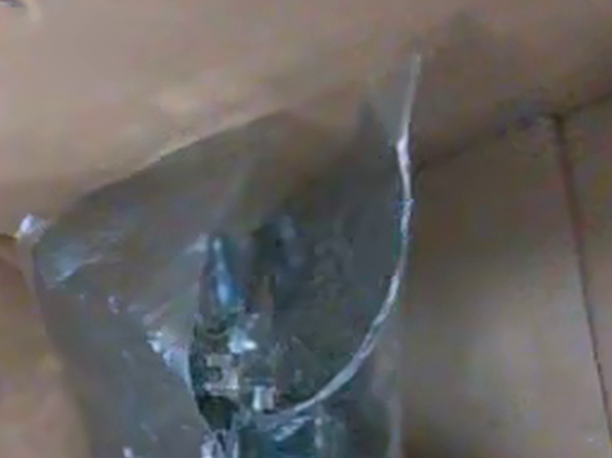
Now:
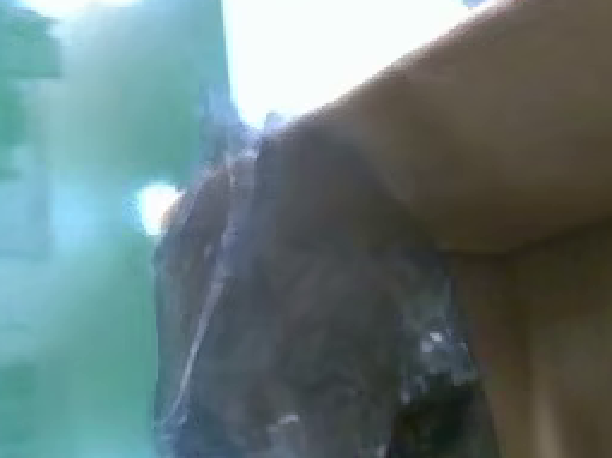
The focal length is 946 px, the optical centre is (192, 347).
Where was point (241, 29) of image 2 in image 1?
out of view
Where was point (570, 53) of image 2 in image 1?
out of view
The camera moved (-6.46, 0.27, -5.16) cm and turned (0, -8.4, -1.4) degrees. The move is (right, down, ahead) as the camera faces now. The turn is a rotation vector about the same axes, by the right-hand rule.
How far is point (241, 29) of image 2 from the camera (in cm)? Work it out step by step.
Same point in image 1: out of view, so can't triangulate
Estimated depth ≈ 52.2 cm
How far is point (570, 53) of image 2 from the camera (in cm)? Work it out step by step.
Same point in image 1: out of view, so can't triangulate
Estimated depth ≈ 19.0 cm
